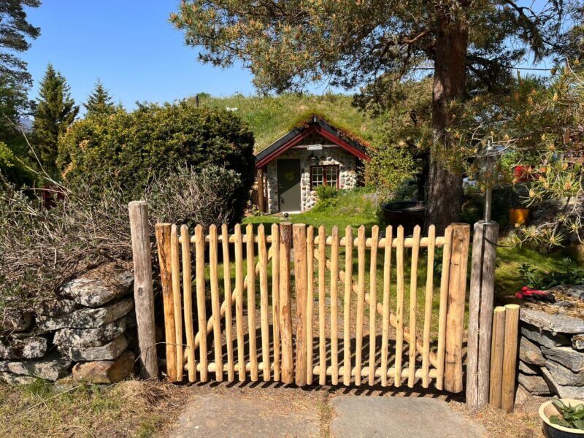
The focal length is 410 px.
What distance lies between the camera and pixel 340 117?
846 inches

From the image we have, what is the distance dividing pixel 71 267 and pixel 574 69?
4.38 m

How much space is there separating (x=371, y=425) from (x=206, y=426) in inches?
50.8

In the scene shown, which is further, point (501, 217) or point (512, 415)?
point (501, 217)

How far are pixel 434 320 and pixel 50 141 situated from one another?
20093mm

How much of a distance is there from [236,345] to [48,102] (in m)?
20.4

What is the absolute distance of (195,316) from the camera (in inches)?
208

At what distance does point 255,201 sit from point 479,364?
1352 cm

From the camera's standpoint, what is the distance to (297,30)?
5.16m

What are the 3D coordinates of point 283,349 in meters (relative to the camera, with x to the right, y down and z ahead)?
(-0.07, 1.14, 3.59)

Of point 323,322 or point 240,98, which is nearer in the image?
point 323,322

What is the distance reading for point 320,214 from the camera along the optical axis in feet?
49.2

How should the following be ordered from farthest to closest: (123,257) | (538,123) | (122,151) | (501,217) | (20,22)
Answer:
(20,22), (501,217), (122,151), (123,257), (538,123)

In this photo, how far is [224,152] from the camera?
7.10 meters

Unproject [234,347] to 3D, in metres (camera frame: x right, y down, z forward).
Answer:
(-0.63, 1.42, 4.52)

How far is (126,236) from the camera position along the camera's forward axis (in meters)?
4.06

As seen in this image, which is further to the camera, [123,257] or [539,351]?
[123,257]

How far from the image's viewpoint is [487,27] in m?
4.97

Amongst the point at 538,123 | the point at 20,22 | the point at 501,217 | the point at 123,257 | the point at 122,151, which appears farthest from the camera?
the point at 20,22

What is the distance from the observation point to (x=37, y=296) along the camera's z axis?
10.6 ft

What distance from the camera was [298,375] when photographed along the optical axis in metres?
3.62

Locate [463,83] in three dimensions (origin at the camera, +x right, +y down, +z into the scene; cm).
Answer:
(293, -231, 698)

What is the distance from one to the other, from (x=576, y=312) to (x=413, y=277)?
130 cm
